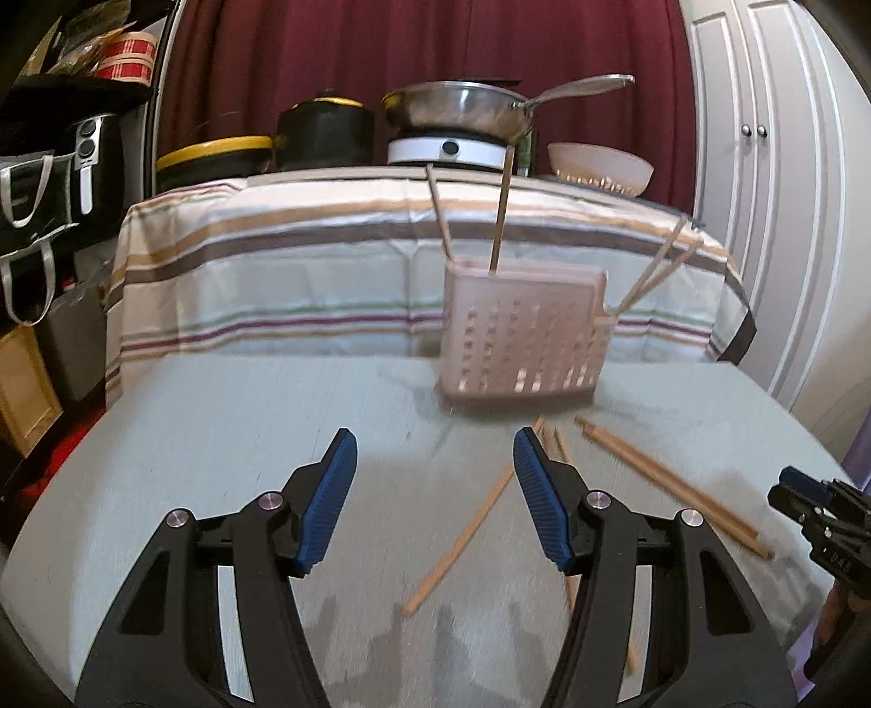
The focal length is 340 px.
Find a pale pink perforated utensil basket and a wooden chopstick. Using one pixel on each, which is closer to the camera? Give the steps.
Pale pink perforated utensil basket: at (527, 328), depth ~ 29.9 cm
Wooden chopstick: at (657, 472), depth ~ 25.2 cm
Comparison: 25.2 < 29.9
Closer: wooden chopstick
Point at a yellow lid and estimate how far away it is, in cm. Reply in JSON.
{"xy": [189, 153], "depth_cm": 44.1}
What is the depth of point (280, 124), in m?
0.52
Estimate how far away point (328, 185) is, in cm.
45.7
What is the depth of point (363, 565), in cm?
18.2
